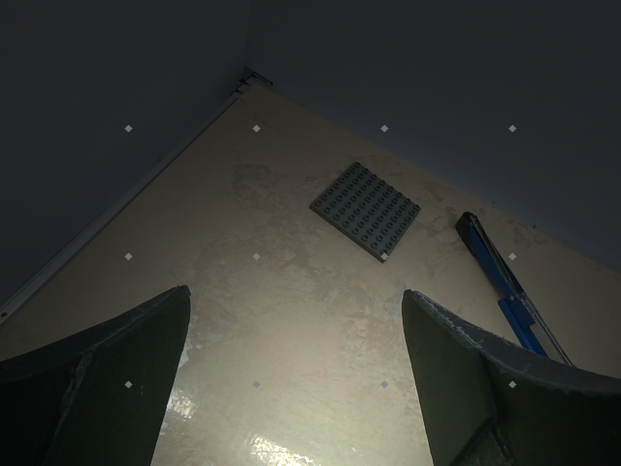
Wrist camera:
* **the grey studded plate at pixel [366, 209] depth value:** 21.5 in
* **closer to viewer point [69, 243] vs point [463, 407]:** point [463, 407]
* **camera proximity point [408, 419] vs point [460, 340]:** point [460, 340]
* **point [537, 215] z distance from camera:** 25.9 in
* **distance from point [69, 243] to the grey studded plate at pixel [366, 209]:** 14.7 in
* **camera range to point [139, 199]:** 18.1 in
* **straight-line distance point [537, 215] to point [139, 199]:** 25.0 in
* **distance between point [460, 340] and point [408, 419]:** 14.1 in
